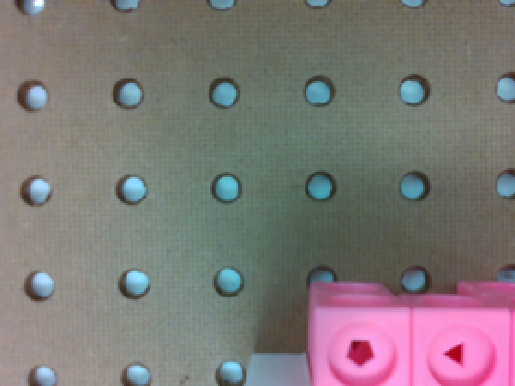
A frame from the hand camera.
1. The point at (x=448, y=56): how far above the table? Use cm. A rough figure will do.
approx. 0 cm
